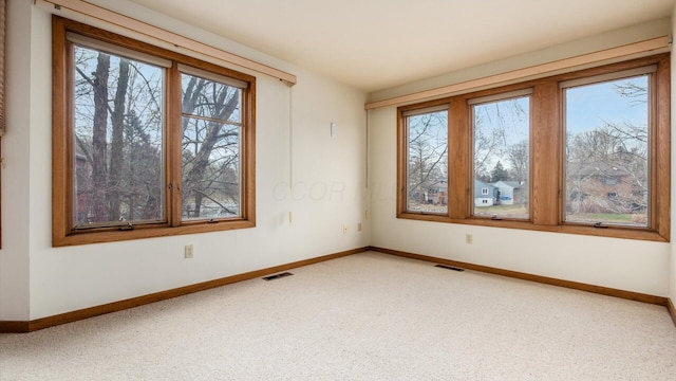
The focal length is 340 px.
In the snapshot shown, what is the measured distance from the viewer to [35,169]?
92.1 inches

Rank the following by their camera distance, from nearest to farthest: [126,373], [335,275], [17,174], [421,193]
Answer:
[126,373] < [17,174] < [335,275] < [421,193]

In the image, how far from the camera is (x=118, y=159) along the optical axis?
2.84 m

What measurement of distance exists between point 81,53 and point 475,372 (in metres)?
3.53

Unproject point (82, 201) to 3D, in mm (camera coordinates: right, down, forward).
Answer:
(-2006, 87, 2639)

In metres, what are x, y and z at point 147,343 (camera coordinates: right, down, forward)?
(-1.22, 0.98, 2.15)

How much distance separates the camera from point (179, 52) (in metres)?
3.08

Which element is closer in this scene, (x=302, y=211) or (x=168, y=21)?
(x=168, y=21)

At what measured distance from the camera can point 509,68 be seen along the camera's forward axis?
379 centimetres

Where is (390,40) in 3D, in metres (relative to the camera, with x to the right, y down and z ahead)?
(0.53, -1.51, 3.38)

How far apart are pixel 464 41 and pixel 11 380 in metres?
4.21

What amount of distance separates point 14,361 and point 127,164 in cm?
153

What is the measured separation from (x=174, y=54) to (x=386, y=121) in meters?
2.97

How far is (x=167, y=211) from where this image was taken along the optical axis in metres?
3.09

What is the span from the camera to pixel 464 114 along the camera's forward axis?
14.0 feet

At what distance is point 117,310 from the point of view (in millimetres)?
2695

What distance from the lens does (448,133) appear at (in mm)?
4430

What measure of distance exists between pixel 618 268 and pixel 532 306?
3.39ft

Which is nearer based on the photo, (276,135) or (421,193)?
(276,135)

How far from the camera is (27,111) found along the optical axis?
2.30 meters

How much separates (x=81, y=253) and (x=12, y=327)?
590 mm

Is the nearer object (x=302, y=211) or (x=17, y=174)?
(x=17, y=174)

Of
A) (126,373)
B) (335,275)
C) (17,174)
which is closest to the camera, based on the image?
(126,373)
